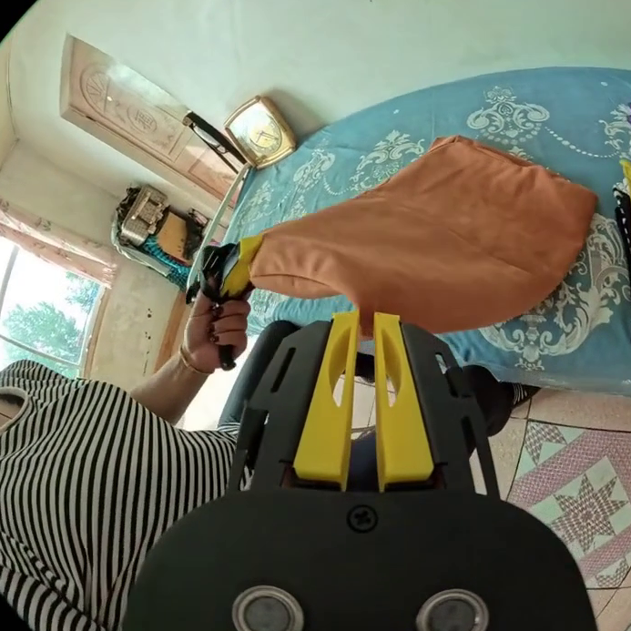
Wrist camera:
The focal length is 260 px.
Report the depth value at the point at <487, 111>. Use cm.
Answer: about 57.9 centimeters
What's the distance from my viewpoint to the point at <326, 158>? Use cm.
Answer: about 111.6 centimeters
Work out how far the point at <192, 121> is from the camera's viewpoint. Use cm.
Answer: about 146.9 centimeters
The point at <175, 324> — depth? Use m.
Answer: about 3.579 meters
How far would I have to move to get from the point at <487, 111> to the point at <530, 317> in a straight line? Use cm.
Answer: about 76.9 centimeters
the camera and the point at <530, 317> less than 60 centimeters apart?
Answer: yes
